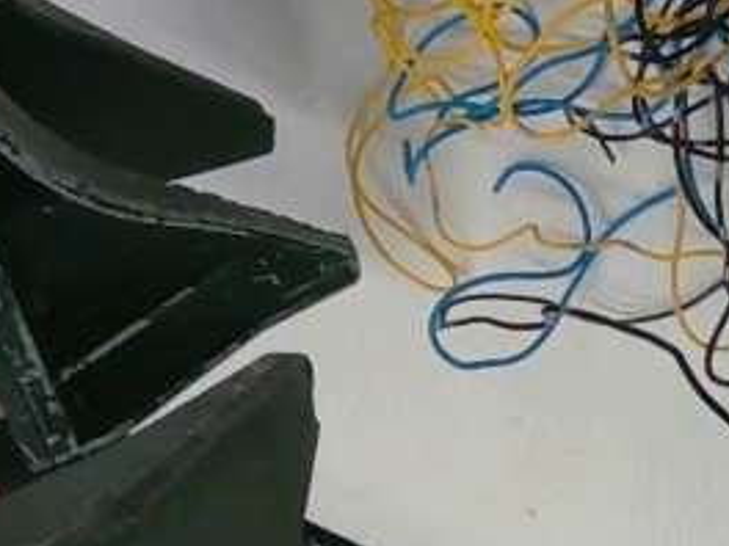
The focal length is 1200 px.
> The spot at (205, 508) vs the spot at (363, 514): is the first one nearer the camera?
yep
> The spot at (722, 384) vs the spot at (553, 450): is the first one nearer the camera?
yep
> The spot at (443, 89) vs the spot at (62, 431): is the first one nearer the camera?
nope
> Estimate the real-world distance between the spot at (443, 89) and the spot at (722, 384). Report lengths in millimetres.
Best guess: 109 mm.
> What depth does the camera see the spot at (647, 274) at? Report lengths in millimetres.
Depth: 295 mm.
